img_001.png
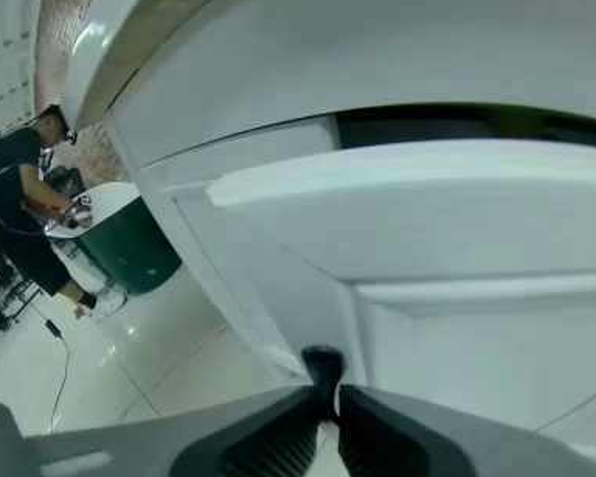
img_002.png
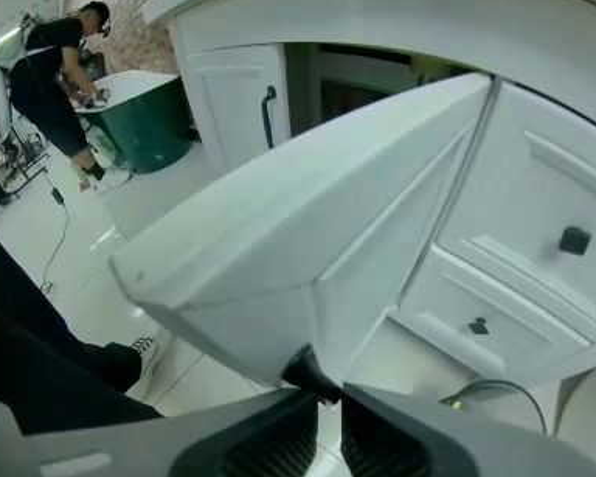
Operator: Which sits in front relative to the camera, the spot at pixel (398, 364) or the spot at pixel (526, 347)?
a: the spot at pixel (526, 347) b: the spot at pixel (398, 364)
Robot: a: the spot at pixel (526, 347)
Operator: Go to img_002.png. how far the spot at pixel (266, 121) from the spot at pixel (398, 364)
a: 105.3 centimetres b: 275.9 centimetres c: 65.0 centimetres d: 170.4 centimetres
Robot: c: 65.0 centimetres
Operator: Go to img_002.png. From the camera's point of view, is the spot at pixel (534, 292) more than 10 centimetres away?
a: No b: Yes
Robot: b: Yes
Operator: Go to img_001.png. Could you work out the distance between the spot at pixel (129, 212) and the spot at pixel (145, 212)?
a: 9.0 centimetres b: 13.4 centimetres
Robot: a: 9.0 centimetres
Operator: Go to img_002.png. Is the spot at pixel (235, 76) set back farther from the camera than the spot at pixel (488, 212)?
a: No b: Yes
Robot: b: Yes
